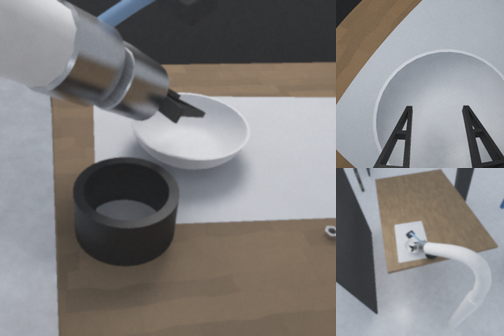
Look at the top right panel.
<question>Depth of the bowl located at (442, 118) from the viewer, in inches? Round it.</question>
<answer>The bowl located at (442, 118) has a depth from the camera of 6 in.</answer>
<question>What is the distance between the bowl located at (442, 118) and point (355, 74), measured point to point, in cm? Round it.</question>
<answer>Between the bowl located at (442, 118) and point (355, 74), the distance is 12 cm.</answer>
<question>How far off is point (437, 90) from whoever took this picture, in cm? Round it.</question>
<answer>Seen from the camera, point (437, 90) lies at a depth of 16 cm.</answer>
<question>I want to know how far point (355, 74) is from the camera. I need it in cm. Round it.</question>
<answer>Point (355, 74) lies at roughly 18 cm from the camera.</answer>
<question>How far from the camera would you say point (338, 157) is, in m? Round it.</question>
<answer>In this image, the depth of point (338, 157) is roughly 0.15 m.</answer>
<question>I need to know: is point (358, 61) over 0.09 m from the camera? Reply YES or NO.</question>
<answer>YES</answer>
